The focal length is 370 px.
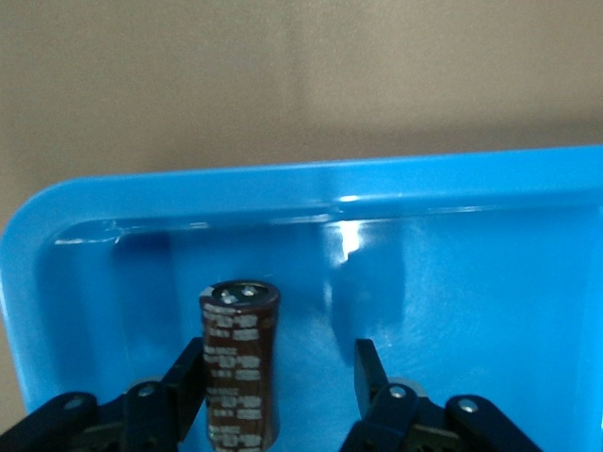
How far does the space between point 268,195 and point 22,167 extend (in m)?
0.103

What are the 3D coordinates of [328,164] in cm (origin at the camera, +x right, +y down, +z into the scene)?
(0.7, -2.0, 11.3)

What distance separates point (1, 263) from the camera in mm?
116

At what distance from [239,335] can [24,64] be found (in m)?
0.126

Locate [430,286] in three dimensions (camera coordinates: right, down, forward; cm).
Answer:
(5.3, 2.4, 15.4)

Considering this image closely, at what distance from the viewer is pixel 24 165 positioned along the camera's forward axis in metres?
0.141

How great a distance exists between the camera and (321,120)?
0.460 ft

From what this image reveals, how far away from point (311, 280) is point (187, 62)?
0.096m

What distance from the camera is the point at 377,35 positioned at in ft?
0.441

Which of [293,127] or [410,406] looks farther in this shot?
[293,127]

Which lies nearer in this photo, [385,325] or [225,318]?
[225,318]

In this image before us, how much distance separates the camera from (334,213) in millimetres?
145

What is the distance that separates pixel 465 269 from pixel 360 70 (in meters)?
0.091

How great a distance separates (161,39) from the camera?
0.132 meters

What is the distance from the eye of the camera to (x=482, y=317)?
15.7 centimetres

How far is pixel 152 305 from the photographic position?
0.151 metres
